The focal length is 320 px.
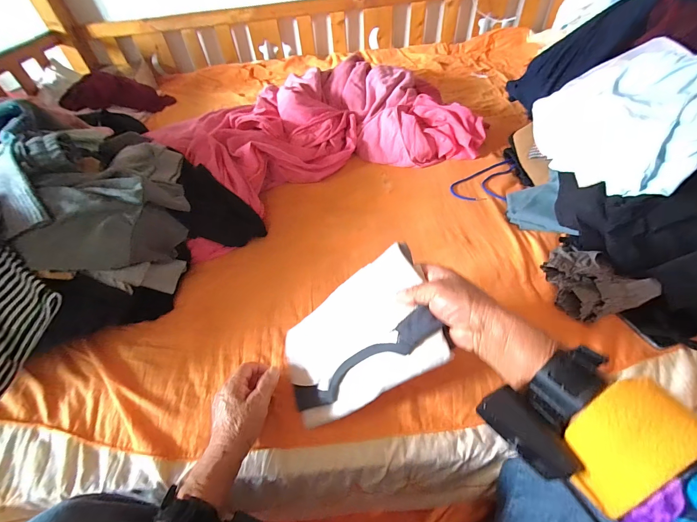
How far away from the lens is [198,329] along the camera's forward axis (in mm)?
531

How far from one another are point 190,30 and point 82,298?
1300mm

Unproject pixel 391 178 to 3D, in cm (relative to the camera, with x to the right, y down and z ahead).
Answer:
(10.6, -20.4, 78.0)

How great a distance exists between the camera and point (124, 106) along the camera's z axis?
3.706ft

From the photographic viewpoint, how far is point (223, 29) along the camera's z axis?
4.178 ft

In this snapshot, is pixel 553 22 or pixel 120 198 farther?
pixel 553 22

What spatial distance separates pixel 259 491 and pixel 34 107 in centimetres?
77.1

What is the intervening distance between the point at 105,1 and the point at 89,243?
144.2 centimetres

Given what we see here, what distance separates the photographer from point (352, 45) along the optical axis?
4.460 ft

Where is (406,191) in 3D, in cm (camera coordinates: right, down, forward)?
(13.5, -16.3, 73.8)

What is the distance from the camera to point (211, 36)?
128.3 centimetres

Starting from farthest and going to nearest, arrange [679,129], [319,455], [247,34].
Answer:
[247,34]
[679,129]
[319,455]

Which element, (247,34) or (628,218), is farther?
(247,34)

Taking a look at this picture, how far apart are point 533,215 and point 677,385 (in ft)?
1.085

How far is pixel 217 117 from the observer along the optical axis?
929mm

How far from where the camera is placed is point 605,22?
0.828 m

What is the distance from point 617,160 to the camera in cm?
48.9

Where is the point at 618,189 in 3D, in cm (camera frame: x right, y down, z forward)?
(41.7, -11.1, 48.8)

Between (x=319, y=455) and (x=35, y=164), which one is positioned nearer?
(x=319, y=455)

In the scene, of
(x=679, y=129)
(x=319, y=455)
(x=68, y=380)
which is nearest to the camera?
(x=319, y=455)

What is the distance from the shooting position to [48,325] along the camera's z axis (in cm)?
46.4

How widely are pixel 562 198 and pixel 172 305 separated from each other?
73.0 centimetres

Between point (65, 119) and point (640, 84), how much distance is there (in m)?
1.074
